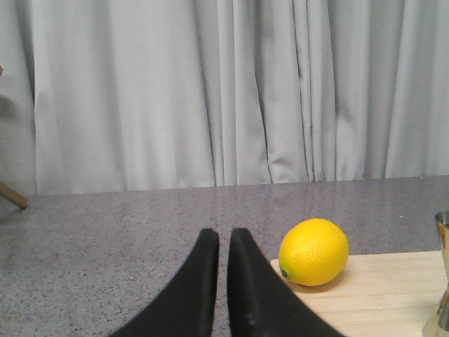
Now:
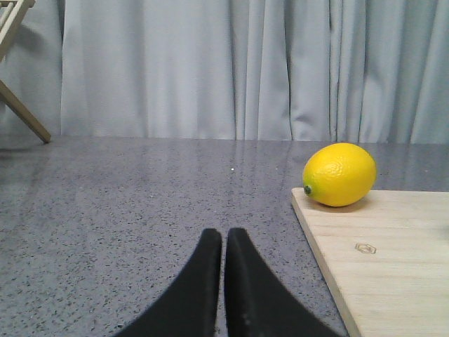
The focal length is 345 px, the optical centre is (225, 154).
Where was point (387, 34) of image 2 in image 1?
[354, 78]
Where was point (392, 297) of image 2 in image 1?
out of view
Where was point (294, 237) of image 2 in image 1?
hidden
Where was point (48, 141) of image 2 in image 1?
[24, 206]
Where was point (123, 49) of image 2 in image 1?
[96, 108]
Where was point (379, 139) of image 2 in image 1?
[355, 176]
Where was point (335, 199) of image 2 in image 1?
[311, 281]
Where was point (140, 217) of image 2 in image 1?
[120, 311]
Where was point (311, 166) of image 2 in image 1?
[286, 248]
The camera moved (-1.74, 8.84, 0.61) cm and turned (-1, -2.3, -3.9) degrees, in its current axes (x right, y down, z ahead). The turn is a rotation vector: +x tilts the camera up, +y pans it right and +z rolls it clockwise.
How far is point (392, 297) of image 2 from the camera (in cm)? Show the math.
Same point in image 1: out of view, so can't triangulate
Depth by eye ~ 24.4 cm
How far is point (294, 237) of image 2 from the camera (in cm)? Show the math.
Same point in image 1: hidden, so can't triangulate
Depth by eye ~ 35.7 cm
